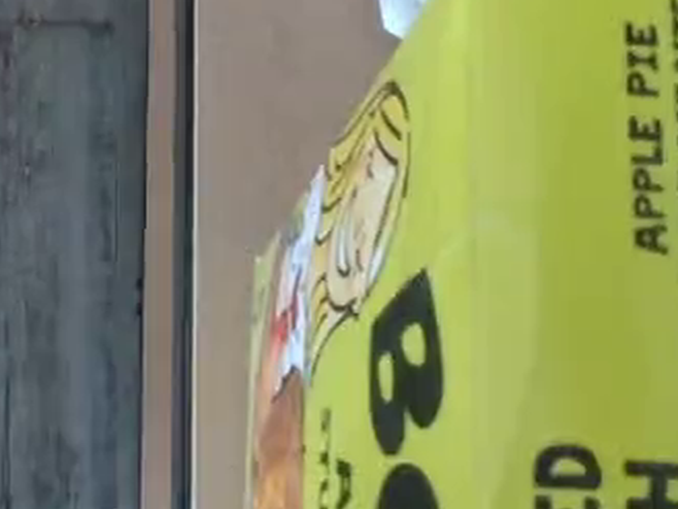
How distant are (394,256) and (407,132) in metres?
0.017

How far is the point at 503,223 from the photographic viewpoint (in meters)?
0.143

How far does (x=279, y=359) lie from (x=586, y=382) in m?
0.108

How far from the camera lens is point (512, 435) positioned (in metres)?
0.135

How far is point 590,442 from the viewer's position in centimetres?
13.5

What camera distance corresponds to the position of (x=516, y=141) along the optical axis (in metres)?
0.146

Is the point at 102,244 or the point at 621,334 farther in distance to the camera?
the point at 102,244

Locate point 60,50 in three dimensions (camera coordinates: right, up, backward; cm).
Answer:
(-24.4, 17.9, -108.0)

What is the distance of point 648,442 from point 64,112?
977 mm

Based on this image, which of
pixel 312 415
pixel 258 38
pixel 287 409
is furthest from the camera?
pixel 258 38

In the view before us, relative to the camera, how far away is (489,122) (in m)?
0.147

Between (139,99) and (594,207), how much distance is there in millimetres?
967

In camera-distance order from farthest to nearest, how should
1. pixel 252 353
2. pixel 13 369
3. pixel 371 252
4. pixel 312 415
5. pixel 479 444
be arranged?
pixel 13 369
pixel 252 353
pixel 312 415
pixel 371 252
pixel 479 444

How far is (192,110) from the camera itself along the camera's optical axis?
1.016ft

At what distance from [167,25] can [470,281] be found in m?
0.912

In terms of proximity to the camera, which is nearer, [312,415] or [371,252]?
[371,252]

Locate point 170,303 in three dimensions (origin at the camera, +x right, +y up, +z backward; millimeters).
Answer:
(-131, -38, -953)

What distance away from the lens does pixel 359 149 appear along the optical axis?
0.196 m

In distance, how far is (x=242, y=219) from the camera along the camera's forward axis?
297 millimetres

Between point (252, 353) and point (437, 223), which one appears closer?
point (437, 223)

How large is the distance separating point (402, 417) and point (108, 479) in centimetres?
86.4

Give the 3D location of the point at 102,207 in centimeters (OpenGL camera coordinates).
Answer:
(-20.2, 4.1, -104.7)

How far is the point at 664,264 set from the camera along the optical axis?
14.3 centimetres
